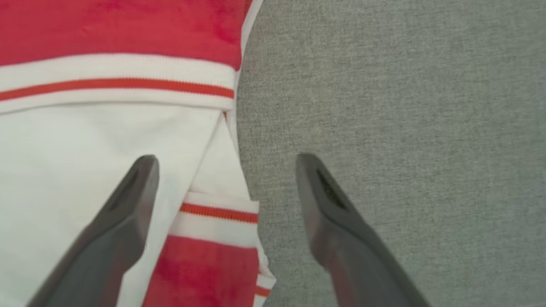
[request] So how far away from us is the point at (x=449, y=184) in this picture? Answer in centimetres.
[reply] 16.7 centimetres
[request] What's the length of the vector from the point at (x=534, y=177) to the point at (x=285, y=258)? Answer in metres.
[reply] 0.119 metres
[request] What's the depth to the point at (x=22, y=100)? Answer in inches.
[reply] 4.3 inches
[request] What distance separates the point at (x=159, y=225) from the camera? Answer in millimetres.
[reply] 119 millimetres
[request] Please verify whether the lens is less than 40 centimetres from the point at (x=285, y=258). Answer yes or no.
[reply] yes
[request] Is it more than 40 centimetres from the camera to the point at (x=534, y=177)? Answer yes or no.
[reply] no
